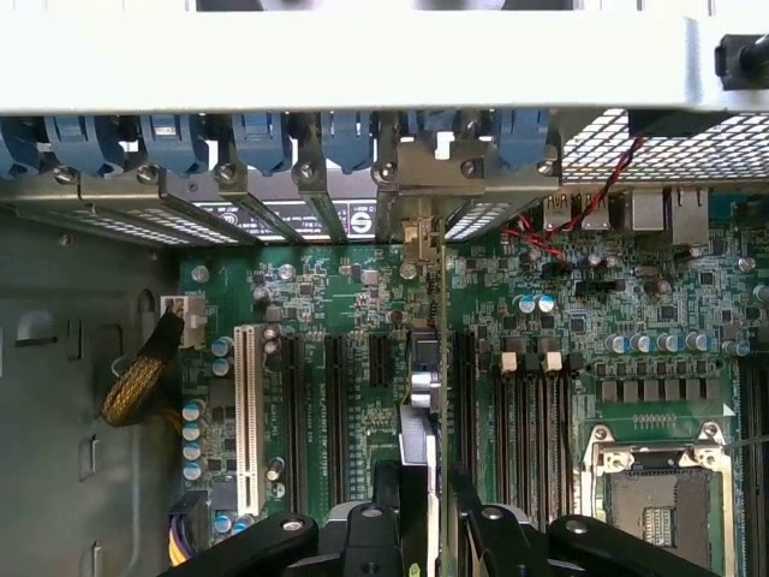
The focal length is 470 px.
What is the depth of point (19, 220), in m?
0.13
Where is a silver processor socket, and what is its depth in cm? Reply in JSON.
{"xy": [667, 499], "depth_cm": 23.0}
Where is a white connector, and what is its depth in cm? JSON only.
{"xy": [249, 414], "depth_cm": 21.7}
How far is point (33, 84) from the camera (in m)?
0.08
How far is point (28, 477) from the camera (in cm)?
13.7
